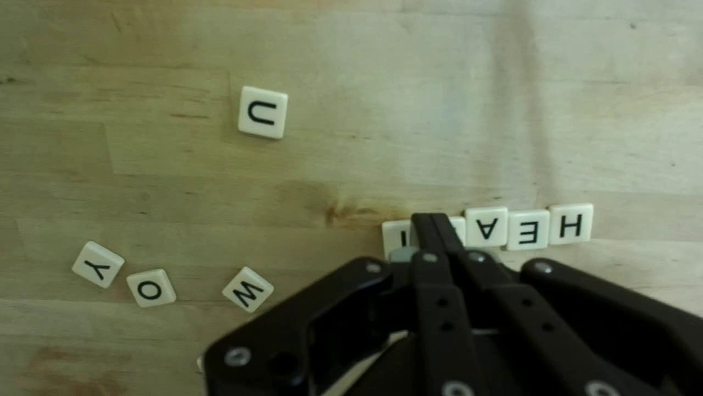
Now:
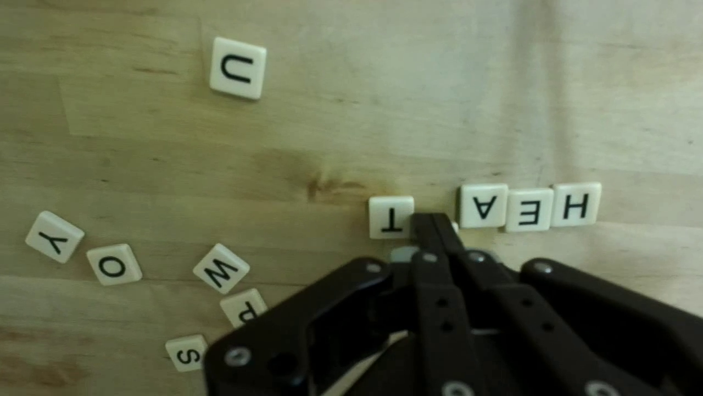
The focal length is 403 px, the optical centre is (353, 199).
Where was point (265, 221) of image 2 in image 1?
[287, 246]
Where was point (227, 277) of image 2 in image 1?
[253, 297]
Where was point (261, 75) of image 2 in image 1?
[283, 118]
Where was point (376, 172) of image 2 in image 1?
[387, 199]
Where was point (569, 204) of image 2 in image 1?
[564, 224]
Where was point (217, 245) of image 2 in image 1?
[244, 268]
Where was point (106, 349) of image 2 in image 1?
[142, 365]
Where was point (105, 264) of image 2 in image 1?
[143, 288]
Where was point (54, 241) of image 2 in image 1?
[97, 268]
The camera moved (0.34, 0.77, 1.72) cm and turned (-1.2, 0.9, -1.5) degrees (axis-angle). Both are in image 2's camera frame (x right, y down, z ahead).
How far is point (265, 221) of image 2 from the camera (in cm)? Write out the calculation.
Match in image 1: (287, 246)
Lens distortion: small
Without the rotation = (287, 246) rotated by (1.2, -0.9, 1.5) degrees = (280, 236)
Parallax in x = 280 - 265 = 15 px
Pixels from centre = 280 - 353 = -73 px
Depth = (focal length · move right - pixels from centre · move ahead) / parallax = (403 · 0.34 - (-73) · 1.72) / 15 = (137.02 - (-125.56)) / 15 = 262.58 / 15 = 17.5 cm
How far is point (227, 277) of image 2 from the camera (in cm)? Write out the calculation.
Match in image 1: (253, 297)
Lens distortion: small
Without the rotation = (253, 297) rotated by (1.2, -0.9, 1.5) degrees = (244, 286)
Parallax in x = 244 - 227 = 17 px
Pixels from centre = 244 - 353 = -109 px
Depth = (focal length · move right - pixels from centre · move ahead) / parallax = (403 · 0.34 - (-109) · 1.72) / 17 = (137.02 - (-187.48)) / 17 = 324.5 / 17 = 19.1 cm
